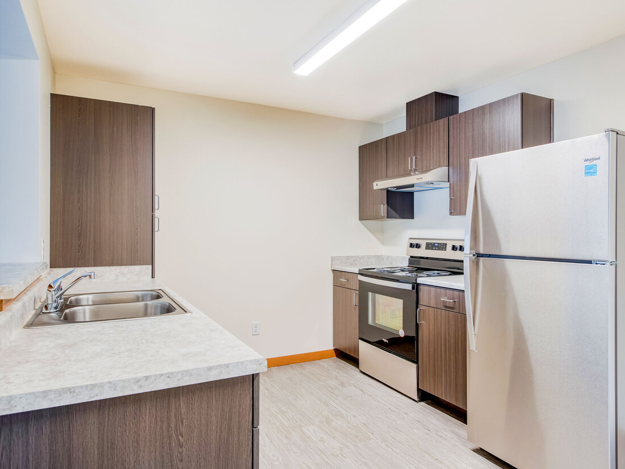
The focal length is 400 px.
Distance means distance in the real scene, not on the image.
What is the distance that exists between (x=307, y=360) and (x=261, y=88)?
99.1 inches

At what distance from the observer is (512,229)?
6.57ft

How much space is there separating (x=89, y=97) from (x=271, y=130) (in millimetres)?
1484

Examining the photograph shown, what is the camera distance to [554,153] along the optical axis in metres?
1.84

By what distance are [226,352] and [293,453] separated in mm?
1462

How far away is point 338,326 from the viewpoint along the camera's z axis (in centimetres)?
398

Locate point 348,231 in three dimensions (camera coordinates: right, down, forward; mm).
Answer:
(378, -32, 4161)

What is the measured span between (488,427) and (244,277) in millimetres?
2254

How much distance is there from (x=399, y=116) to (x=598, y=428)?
3.12 meters

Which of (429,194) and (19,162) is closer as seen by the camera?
(19,162)

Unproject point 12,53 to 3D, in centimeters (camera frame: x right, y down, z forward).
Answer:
(-151, -91, 203)

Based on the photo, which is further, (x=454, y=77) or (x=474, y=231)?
(x=454, y=77)

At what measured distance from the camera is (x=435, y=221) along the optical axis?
361cm

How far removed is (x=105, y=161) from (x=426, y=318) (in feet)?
8.03

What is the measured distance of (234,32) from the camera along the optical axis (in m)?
2.35

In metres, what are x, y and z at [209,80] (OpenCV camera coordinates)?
(-0.79, -1.19, 3.11)

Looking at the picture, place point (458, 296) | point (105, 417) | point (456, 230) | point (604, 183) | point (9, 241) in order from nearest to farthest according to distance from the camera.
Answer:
point (105, 417)
point (604, 183)
point (9, 241)
point (458, 296)
point (456, 230)

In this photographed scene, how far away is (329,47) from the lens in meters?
2.38

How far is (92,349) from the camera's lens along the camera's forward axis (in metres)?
1.19

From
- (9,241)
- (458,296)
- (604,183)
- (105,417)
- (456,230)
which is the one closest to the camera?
(105,417)

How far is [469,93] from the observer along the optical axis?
3318mm

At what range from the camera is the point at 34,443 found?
0.91 metres

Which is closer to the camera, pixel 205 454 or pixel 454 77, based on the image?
pixel 205 454
